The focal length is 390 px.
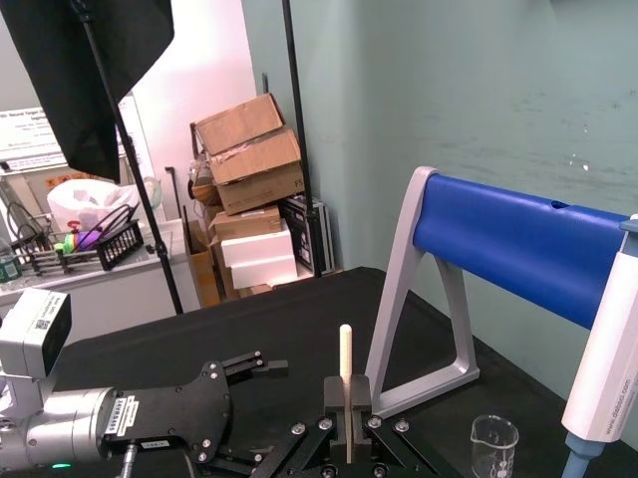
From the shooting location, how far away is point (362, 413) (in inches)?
6.03

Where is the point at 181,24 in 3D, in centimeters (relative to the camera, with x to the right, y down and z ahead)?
(-80.6, -126.7, 222.7)

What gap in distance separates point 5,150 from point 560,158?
2.746 m

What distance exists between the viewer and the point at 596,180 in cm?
62.5

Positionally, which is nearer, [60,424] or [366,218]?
[60,424]

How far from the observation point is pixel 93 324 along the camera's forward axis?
1157mm

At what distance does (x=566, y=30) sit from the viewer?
61.4 centimetres

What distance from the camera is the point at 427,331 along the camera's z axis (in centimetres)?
59.4

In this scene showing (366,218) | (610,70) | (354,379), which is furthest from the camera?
(366,218)

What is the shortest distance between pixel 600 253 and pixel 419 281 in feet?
3.309

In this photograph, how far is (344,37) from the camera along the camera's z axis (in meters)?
1.268

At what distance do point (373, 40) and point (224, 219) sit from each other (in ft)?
3.222

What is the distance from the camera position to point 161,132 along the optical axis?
2.383 metres

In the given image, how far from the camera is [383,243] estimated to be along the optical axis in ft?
4.464

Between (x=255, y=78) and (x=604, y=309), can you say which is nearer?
(x=604, y=309)

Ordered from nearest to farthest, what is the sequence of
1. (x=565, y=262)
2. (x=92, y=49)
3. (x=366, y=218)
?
(x=565, y=262)
(x=92, y=49)
(x=366, y=218)

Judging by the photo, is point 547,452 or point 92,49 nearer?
point 547,452

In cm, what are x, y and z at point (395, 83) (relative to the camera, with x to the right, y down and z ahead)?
(19.8, -44.5, 107.0)

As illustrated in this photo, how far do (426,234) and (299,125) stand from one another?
2.606 feet

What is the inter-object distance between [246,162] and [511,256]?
153.5 centimetres

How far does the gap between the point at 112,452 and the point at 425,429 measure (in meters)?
0.305

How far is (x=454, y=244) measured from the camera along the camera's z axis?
13.07 inches

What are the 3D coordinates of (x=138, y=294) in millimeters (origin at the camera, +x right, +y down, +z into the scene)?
(-556, 147, 1175)
